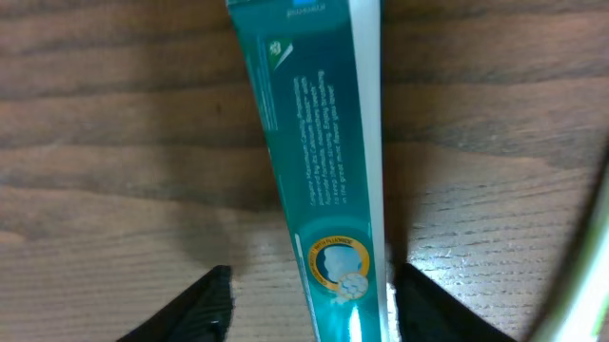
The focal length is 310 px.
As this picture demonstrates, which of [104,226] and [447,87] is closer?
[447,87]

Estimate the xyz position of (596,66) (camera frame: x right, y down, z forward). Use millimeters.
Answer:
(66, -24, 70)

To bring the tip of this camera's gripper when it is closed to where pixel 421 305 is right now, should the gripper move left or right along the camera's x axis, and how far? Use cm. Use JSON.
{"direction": "right", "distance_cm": 2.8}

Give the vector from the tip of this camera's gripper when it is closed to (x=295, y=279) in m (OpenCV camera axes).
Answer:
(-0.003, 0.001, 0.004)

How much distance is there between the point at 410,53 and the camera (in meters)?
0.072

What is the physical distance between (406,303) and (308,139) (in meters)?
0.053

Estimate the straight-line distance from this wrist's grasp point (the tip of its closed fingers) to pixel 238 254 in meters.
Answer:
0.022

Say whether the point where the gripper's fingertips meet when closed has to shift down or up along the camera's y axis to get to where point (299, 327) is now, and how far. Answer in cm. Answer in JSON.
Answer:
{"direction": "down", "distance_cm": 2.1}

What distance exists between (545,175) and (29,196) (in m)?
0.150

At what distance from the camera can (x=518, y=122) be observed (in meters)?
0.076

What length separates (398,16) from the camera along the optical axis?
6.9cm

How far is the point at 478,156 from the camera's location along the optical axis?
0.262ft

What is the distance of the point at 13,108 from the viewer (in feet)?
0.278

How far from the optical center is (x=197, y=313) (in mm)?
69

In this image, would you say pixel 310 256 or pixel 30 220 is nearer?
pixel 310 256

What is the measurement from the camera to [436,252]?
0.300 ft

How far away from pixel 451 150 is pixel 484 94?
15 millimetres

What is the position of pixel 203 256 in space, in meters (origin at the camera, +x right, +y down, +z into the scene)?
(-0.033, 0.027, 0.099)

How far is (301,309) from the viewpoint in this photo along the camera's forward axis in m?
0.104

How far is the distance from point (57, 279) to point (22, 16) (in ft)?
0.279

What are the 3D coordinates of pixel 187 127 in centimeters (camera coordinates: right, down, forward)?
(-3.2, -1.2, 8.3)

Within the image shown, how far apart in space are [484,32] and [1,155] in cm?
13.5

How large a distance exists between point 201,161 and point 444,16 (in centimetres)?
7.1

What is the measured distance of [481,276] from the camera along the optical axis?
9.4 cm
